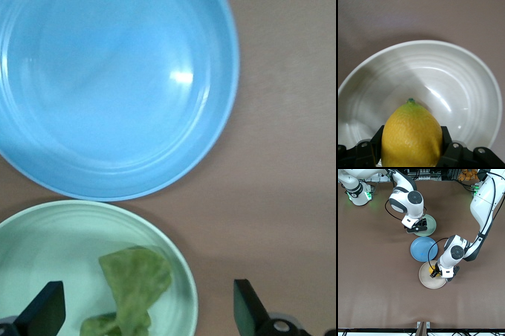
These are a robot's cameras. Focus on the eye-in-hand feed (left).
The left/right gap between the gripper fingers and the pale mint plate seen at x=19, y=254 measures four inches left.
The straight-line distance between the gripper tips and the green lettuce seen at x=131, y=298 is four inches.
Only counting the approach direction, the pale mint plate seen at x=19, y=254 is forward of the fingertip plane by three inches.
